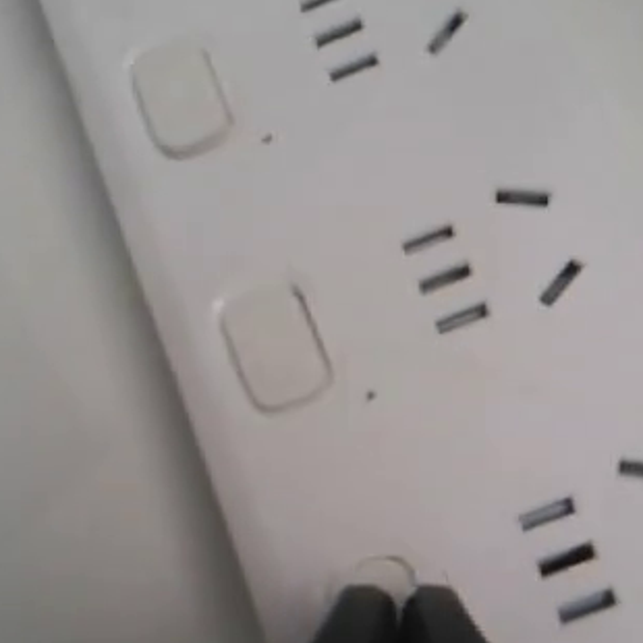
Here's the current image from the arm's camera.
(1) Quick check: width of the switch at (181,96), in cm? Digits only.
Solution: 1.2
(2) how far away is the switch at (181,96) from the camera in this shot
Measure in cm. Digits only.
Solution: 15.4
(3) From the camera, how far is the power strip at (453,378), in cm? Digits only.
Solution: 13.9
